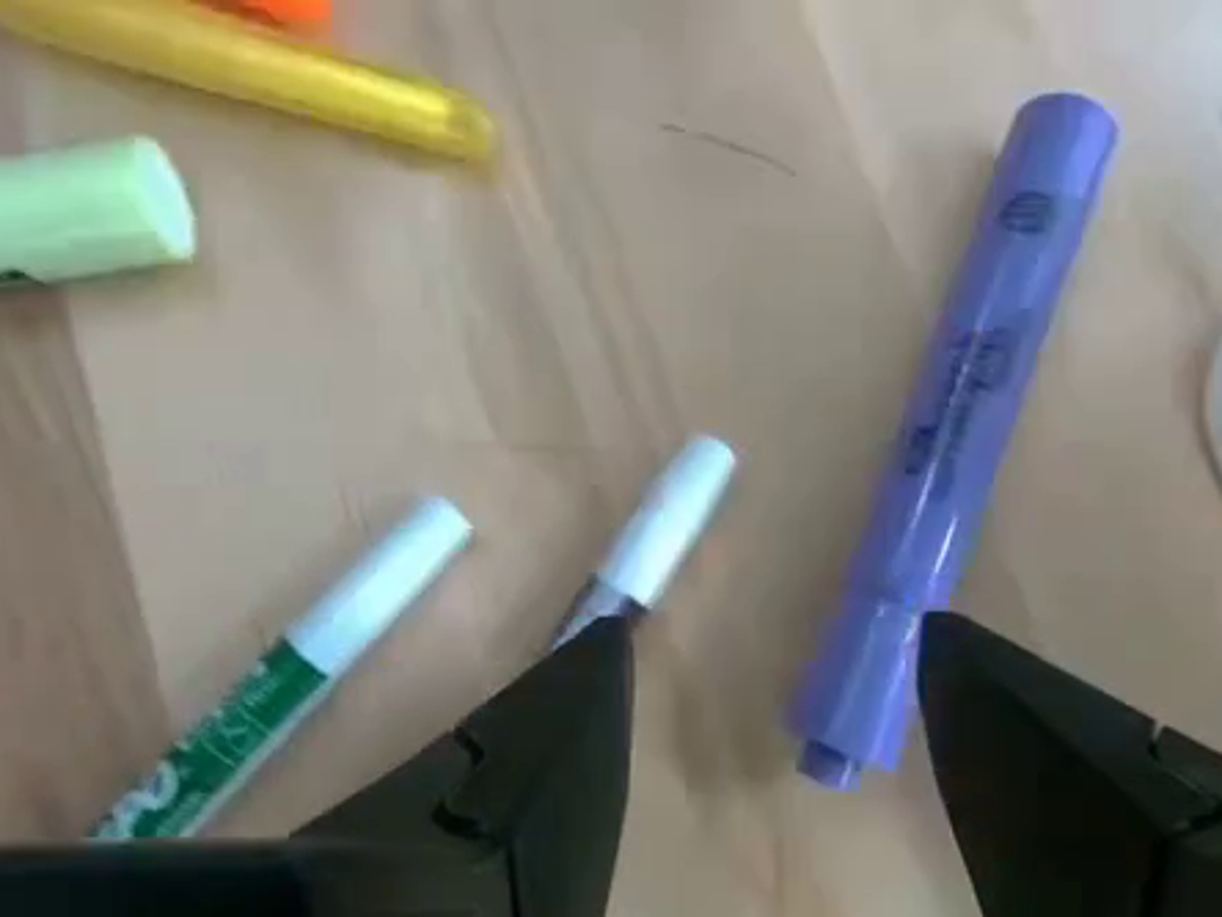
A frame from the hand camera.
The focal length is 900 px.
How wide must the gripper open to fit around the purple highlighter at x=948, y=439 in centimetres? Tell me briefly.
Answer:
Probably around 1.7 cm.
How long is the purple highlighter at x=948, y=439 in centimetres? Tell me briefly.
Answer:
Around 12.4 cm long.
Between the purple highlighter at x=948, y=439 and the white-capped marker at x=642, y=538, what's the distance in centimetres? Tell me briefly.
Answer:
Best guess: 5.1 cm.
